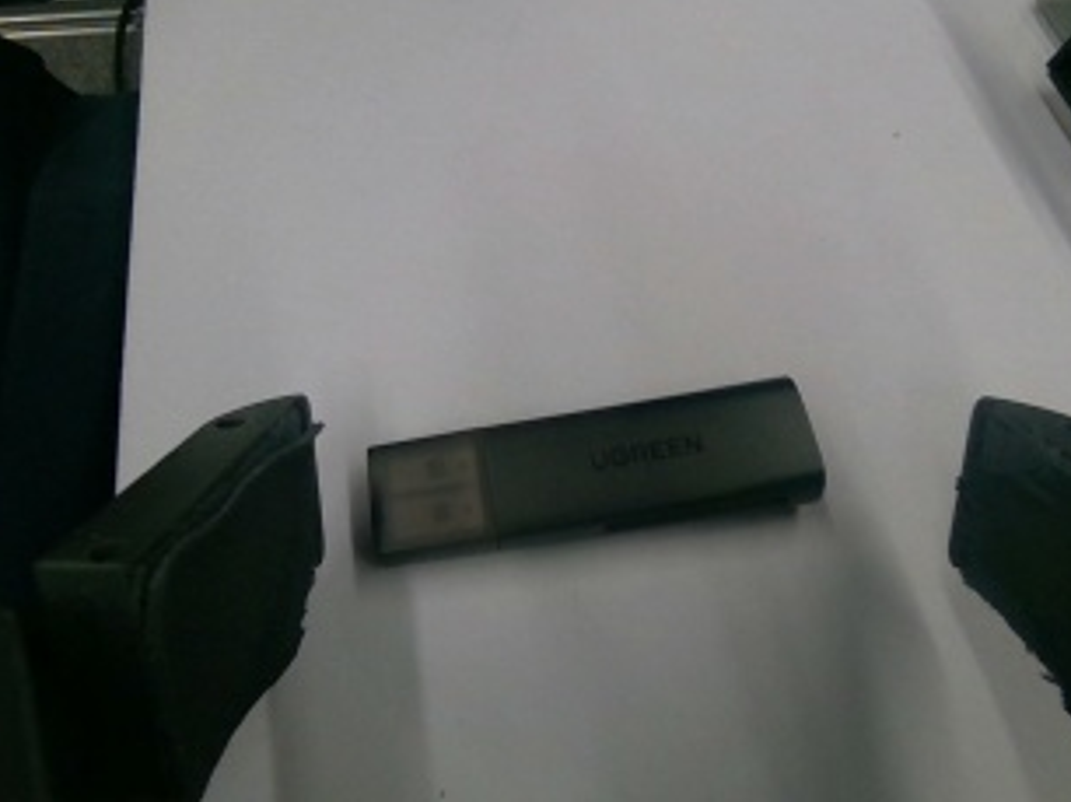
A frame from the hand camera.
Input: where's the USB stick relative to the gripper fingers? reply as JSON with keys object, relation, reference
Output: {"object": "USB stick", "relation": "between", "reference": "gripper fingers"}
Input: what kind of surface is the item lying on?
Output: a plain white flat surface
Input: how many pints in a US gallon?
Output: 8 US pints
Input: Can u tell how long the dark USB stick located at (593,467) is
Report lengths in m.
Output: 0.062 metres
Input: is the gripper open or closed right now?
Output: The gripper is open.
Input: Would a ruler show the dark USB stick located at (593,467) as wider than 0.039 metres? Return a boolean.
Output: false
